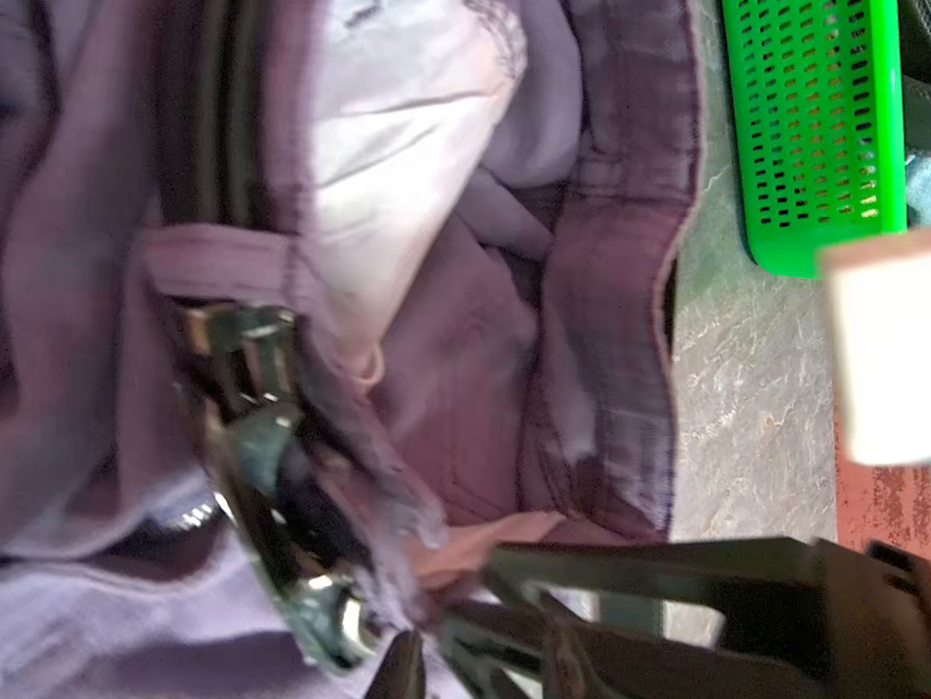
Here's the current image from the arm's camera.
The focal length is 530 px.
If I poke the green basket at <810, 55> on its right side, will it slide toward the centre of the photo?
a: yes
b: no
a
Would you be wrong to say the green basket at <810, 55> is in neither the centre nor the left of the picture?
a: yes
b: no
b
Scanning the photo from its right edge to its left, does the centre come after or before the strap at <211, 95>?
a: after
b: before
b
